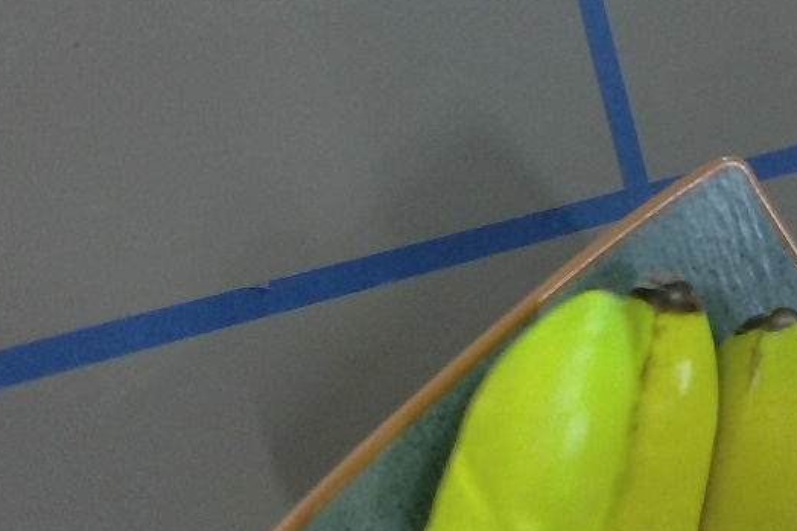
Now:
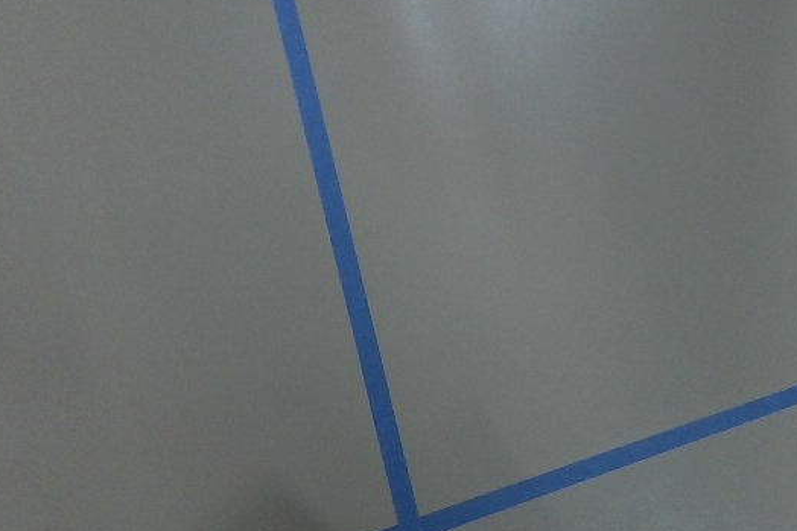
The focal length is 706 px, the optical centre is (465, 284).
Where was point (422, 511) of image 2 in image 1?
[652, 176]
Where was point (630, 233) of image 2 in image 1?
out of view
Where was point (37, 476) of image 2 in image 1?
[182, 77]
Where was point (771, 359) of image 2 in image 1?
out of view
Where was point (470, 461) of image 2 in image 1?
[704, 122]
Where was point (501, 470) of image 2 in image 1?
[739, 137]
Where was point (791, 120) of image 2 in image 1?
out of view
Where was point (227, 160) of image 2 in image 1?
out of view
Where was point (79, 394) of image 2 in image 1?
out of view
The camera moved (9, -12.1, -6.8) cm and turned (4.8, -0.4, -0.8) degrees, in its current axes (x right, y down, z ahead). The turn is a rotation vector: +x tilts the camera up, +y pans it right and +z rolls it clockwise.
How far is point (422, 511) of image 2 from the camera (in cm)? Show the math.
Match in image 1: (652, 176)
Lens distortion: small
With the camera's turn undone = (652, 176) rotated by (-4.8, 0.4, 0.8) degrees = (657, 238)
Parallax in y = 238 - 511 = -273 px
Pixels from centre = 238 - 284 = -46 px
Depth = (focal length * move down - pixels from centre * move ahead) / parallax = (706 * (-12.1) - (-46) * (-6.8)) / (-273) = (-8542.6 - 312.8) / (-273) = -8855.4 / (-273) = 32.4 cm
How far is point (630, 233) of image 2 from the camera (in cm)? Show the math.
Match in image 1: out of view, so can't triangulate
Depth by eye: about 37.6 cm
